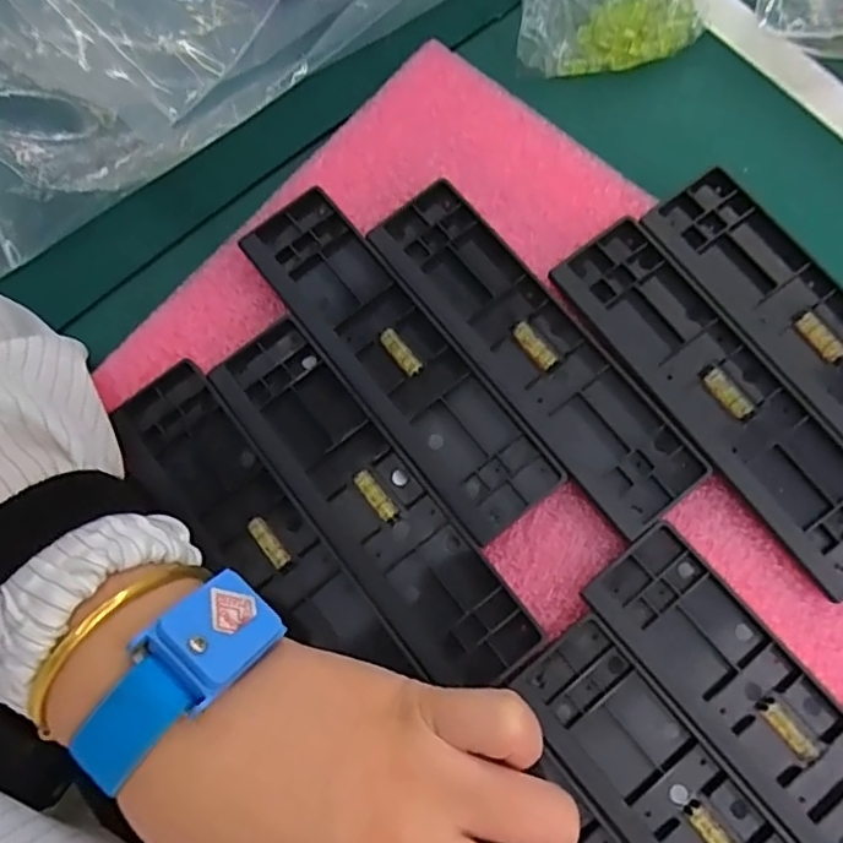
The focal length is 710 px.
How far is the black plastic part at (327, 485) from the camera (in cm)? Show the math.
Edges: (249, 345), (505, 677)
Actual span ~ 15.8 cm
Span in pixels = sqrt((505 - 249)**2 + (677 - 345)**2) = 419 px
Distance = focal length * actual span / span in pixels = 710 * 15.8 / 419 = 26.8 cm
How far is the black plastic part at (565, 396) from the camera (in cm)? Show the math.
Edges: (397, 212), (668, 506)
Actual span ~ 15.7 cm
Span in pixels = sqrt((668 - 397)**2 + (506 - 212)**2) = 400 px
Distance = focal length * actual span / span in pixels = 710 * 15.7 / 400 = 27.9 cm
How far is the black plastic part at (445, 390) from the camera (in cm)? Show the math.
Edges: (273, 215), (523, 512)
Actual span ~ 15.3 cm
Span in pixels = sqrt((523 - 273)**2 + (512 - 215)**2) = 388 px
Distance = focal length * actual span / span in pixels = 710 * 15.3 / 388 = 28.0 cm
